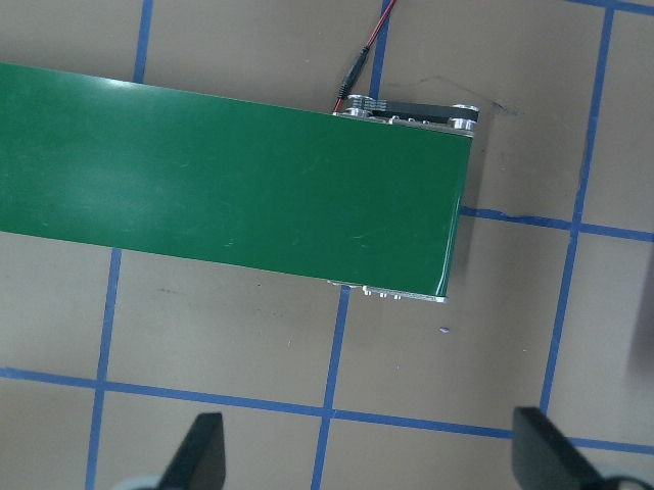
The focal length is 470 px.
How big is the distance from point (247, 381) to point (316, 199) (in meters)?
0.219

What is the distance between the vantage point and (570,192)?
1.676ft

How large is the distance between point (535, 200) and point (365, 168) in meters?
0.208

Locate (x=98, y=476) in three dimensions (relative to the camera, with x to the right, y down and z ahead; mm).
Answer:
(-253, 253, 512)

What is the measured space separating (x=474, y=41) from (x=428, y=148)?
15.6 centimetres

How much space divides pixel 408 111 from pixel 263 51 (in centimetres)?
16.8

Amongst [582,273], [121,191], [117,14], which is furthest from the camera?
[582,273]

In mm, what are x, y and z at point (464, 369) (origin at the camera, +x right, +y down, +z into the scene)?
(146, 137, 519)

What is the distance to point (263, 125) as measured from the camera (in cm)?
42.3

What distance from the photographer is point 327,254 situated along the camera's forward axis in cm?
43.2

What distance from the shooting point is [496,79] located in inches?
19.64

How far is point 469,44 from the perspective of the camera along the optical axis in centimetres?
49.5

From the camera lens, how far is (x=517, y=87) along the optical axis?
500mm

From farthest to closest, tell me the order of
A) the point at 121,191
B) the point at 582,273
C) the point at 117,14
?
the point at 582,273
the point at 117,14
the point at 121,191

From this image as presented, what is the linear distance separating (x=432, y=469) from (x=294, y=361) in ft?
0.646

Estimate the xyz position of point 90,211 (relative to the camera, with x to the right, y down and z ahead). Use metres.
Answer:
(-0.216, -0.029, 0.423)

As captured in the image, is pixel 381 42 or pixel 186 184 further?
pixel 381 42

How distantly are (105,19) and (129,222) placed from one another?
22.0 cm

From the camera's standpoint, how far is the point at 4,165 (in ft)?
1.369

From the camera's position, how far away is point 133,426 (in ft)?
1.671

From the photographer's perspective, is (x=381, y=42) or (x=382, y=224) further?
(x=381, y=42)

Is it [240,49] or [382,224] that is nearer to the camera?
[382,224]

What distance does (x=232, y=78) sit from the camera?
1.598ft
